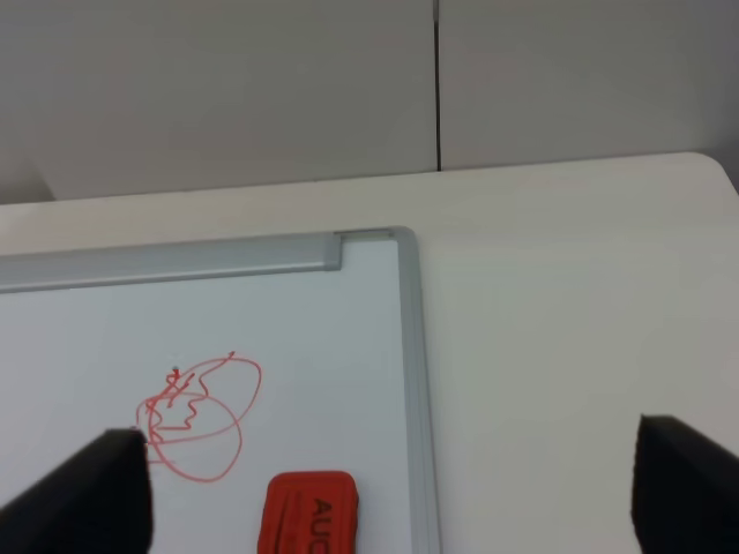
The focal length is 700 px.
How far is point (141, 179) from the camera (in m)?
0.714
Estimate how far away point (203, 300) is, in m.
0.600
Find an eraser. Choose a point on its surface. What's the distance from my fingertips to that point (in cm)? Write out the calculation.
Where the fingertips would meet: at (386, 454), depth ~ 12.0 cm
Eraser: at (311, 514), depth ~ 43.4 cm
Forward = object depth - fingertip depth = 43.4 - 12.0 = 31.4 cm
Right of the fingertips ~ -4.0 cm
Down from the fingertips ~ 11.4 cm
Straight-line distance = sqrt(forward**2 + right**2 + down**2) = sqrt(31.4**2 + (-4.0)**2 + 11.4**2) = 33.6 cm
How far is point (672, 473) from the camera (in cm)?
10.3
